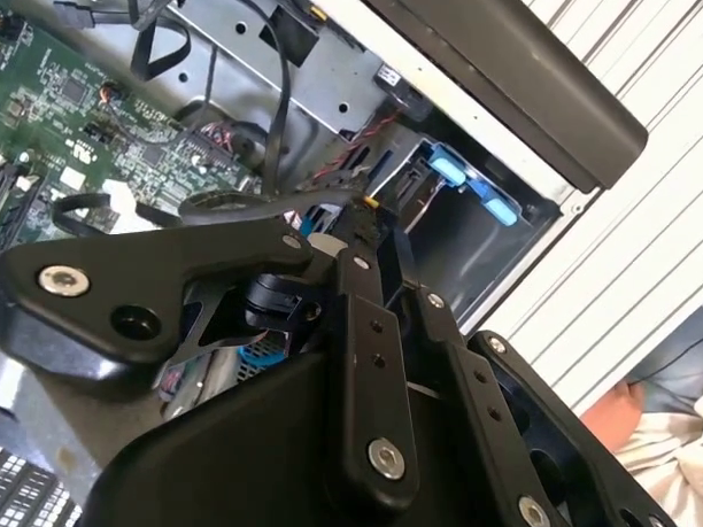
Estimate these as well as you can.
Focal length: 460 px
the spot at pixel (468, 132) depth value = 17.4 cm
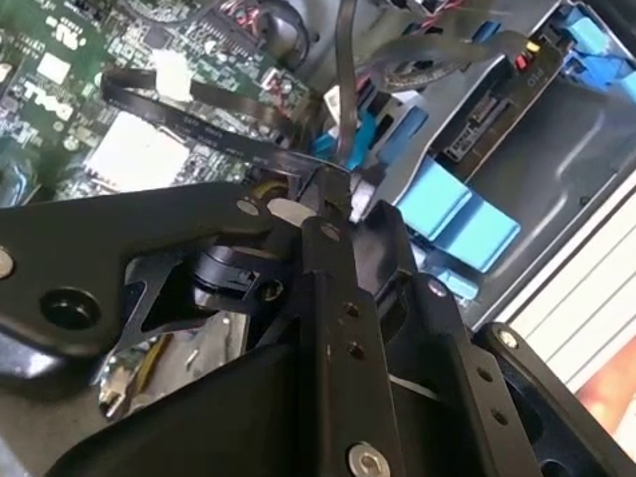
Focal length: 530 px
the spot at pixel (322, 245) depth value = 11.1 cm
